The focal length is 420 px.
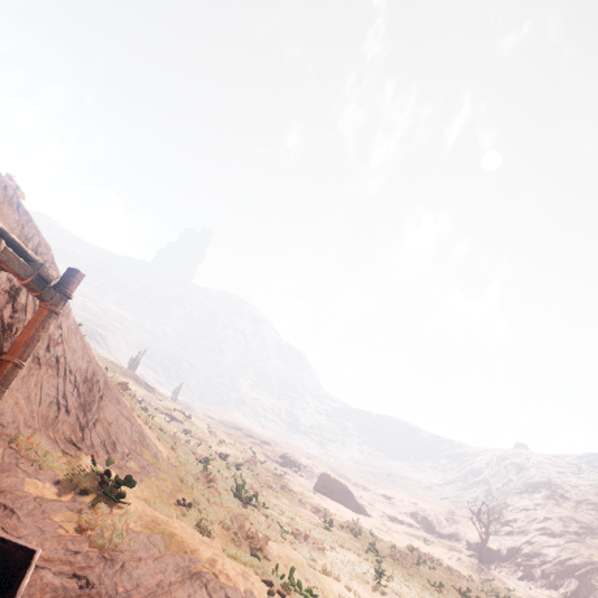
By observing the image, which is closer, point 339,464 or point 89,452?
point 89,452

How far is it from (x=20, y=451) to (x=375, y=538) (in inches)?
1051

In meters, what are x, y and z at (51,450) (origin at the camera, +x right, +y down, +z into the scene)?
(-4.94, 2.99, 8.45)

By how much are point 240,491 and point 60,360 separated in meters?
9.38

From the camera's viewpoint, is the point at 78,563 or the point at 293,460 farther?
the point at 293,460

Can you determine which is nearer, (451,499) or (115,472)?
(115,472)

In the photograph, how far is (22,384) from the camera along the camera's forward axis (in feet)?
28.3

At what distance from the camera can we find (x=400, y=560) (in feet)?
73.0

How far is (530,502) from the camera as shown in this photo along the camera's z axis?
61.8 metres

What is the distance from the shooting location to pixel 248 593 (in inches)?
271

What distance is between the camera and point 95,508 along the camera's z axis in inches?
294

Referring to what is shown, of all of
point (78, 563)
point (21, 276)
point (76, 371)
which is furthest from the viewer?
point (76, 371)

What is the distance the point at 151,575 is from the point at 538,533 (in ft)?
200

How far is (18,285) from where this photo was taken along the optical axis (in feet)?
30.6

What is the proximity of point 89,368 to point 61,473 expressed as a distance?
3498 mm

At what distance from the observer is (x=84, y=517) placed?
283 inches

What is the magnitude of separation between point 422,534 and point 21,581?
5954 cm

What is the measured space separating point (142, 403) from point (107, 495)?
116 feet

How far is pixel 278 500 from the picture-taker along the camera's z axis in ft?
90.0

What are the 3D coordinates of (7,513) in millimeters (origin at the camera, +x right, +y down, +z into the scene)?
(-4490, 3286, 6560)

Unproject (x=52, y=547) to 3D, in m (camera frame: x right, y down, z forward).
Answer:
(-3.67, 3.69, 6.39)

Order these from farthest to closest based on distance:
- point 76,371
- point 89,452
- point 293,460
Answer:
point 293,460 > point 76,371 > point 89,452

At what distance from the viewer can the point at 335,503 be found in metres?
43.7
